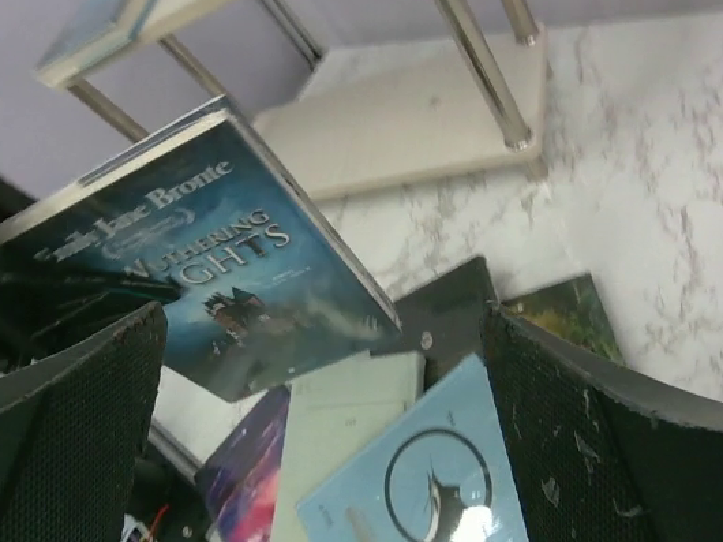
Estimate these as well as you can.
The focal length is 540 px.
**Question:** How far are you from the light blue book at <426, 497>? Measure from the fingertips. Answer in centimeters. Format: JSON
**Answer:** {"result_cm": 33.8}

